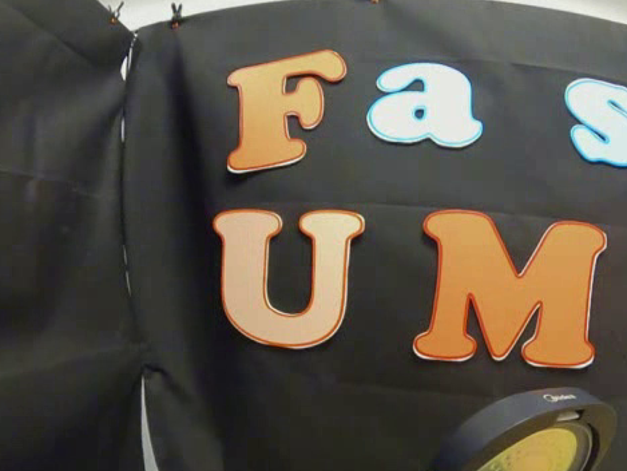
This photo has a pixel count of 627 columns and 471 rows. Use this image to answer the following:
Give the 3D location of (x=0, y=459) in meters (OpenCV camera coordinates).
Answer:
(-0.519, 0.384, 0.464)

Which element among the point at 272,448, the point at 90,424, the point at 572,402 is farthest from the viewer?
the point at 272,448

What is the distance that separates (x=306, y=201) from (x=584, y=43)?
0.801 meters

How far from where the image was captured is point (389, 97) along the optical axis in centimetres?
85.5

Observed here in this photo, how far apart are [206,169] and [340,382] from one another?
1.971 ft

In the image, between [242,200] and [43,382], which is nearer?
[43,382]

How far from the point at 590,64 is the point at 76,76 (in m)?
1.151

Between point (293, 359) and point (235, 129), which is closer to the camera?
point (293, 359)

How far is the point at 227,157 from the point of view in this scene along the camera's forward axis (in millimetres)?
930

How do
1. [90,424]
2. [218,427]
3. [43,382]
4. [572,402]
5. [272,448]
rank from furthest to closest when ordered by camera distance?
1. [218,427]
2. [272,448]
3. [90,424]
4. [43,382]
5. [572,402]

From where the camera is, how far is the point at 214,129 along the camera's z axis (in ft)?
3.108

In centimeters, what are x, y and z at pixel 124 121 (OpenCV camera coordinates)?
(-48.1, -35.4, 100.5)

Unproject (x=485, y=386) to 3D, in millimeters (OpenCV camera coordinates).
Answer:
(328, 310, 708)

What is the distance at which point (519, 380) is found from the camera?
692mm

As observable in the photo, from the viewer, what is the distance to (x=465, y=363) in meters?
0.727

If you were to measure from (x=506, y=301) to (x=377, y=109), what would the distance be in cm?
50.4

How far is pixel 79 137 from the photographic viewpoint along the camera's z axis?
0.835 metres

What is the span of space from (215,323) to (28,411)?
472mm

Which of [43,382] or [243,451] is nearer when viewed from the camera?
[43,382]

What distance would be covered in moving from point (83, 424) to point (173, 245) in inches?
19.78

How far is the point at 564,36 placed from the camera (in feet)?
2.570

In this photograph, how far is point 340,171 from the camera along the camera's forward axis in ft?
2.793

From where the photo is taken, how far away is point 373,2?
0.912 metres
